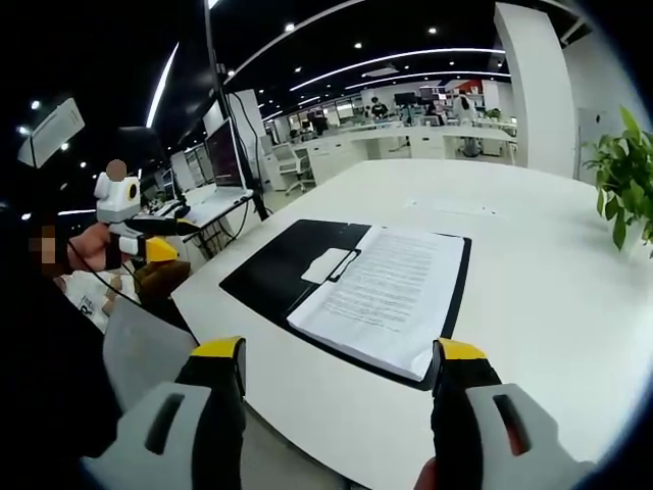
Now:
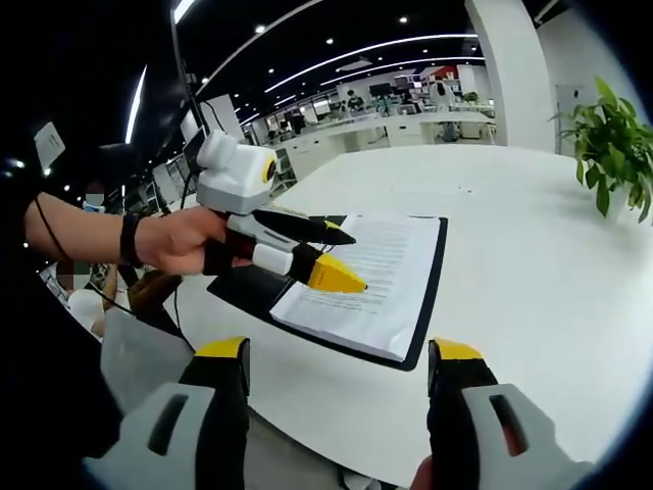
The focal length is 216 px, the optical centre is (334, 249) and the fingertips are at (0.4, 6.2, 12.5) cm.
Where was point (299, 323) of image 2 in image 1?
[318, 333]
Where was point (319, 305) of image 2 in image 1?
[340, 317]
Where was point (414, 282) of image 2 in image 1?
[437, 302]
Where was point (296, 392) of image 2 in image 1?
[308, 403]
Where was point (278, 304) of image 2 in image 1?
[295, 311]
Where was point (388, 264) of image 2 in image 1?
[412, 281]
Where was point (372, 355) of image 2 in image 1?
[392, 373]
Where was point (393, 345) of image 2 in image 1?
[414, 365]
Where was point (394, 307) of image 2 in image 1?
[416, 327]
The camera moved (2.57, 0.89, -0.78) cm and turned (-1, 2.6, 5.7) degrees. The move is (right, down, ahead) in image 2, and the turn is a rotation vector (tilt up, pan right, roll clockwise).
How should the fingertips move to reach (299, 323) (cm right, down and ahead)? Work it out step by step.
Match in image 1: (318, 333)
Lens distortion: too large to triangulate
Depth ≈ 29.7 cm
Right of the camera ≈ -5.1 cm
Down from the camera ≈ 10.6 cm
From the fingertips = (right, down, depth) - fingertips = (-5.1, 10.6, 29.7) - (0.4, 6.2, 12.5) = (-5.5, 4.4, 17.2) cm
Is that point where the fingertips would close? no
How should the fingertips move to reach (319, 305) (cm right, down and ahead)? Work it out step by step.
Match in image 1: (340, 317)
Lens distortion: small
Corrected for the turn = (340, 317) rotated by (1, -2.6, -5.7) degrees = (337, 312)
Shift in x = 337 - 319 = 18 px
Pixels from centre = 337 - 334 = 3 px
Depth = (focal length · move right - pixels from centre · move ahead) / shift = (216 · 2.57 - 3 · (-0.78)) / 18 = (555.12 - (-2.34)) / 18 = 557.46 / 18 = 31.0 cm
Right of the camera ≈ -2.2 cm
Down from the camera ≈ 8.2 cm
From the fingertips = (right, down, depth) - fingertips = (-2.2, 8.2, 31.0) - (0.4, 6.2, 12.5) = (-2.6, 2.0, 18.5) cm
Is that point where the fingertips would close? no
